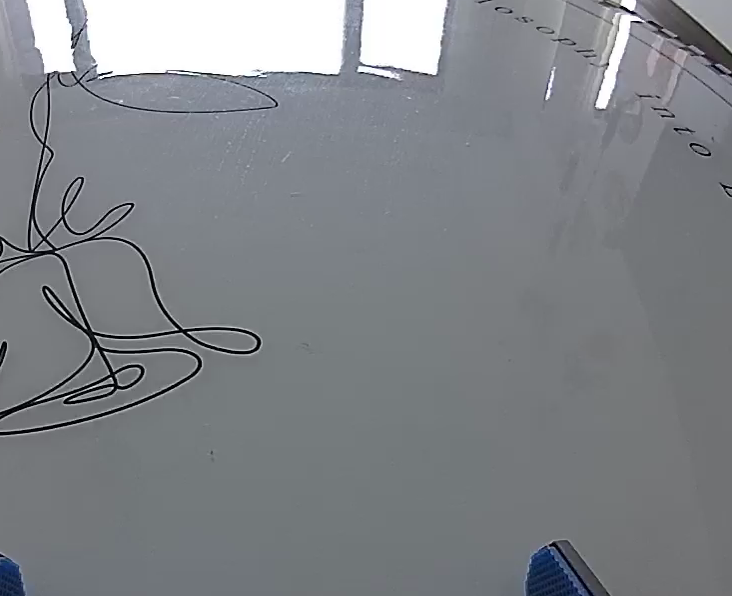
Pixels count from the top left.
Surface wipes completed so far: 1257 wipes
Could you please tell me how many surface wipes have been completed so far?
So far, 1257 wipes have been completed.
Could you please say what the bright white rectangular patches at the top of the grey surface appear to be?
Reflections of a window
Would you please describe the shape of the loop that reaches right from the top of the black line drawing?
It is a long, narrow loop, rather like a leaf.
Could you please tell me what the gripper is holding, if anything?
Nothing; it is empty.
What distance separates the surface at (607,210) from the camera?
7.6 inches.
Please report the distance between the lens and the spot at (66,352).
5.1 inches.
